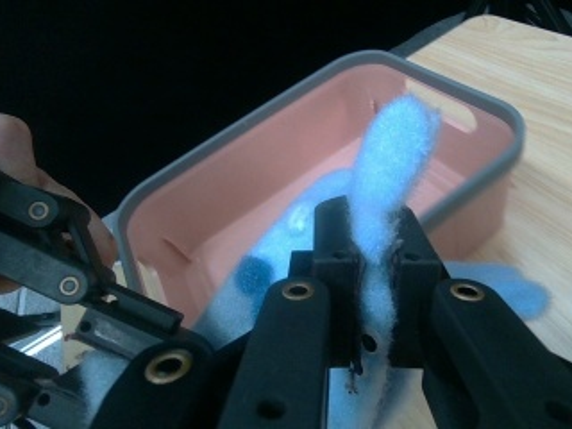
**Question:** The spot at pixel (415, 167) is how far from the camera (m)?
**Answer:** 0.087

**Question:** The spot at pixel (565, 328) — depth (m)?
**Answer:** 0.224

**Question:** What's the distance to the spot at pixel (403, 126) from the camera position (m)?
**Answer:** 0.089

